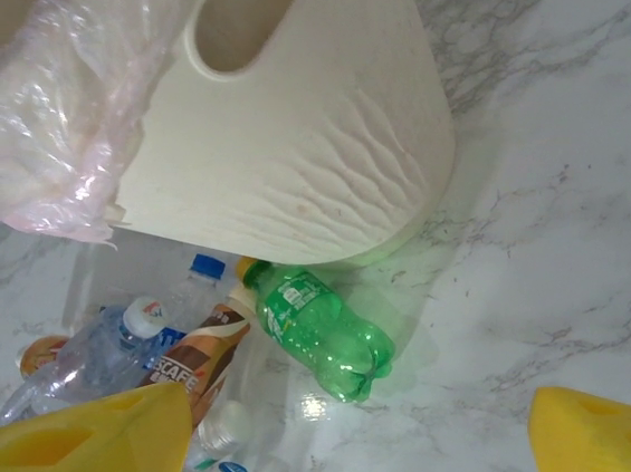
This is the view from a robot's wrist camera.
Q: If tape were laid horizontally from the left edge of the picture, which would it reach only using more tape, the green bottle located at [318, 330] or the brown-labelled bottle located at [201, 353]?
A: the green bottle
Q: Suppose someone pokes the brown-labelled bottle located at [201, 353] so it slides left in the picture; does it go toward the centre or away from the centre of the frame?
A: away from the centre
